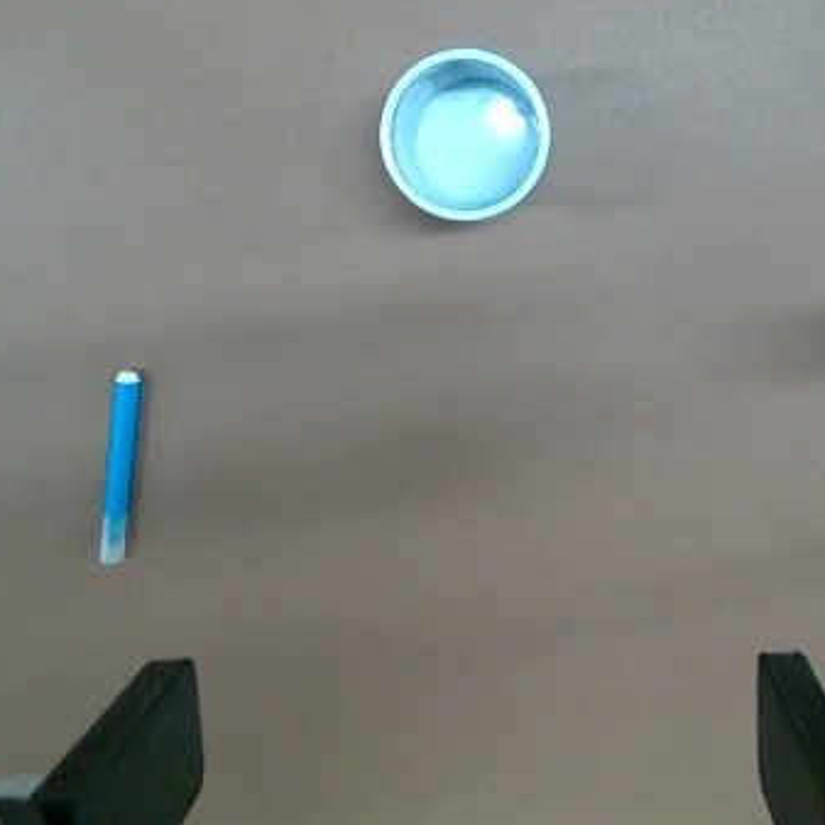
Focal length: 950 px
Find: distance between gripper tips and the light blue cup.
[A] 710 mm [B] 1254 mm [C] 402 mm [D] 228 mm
[C]
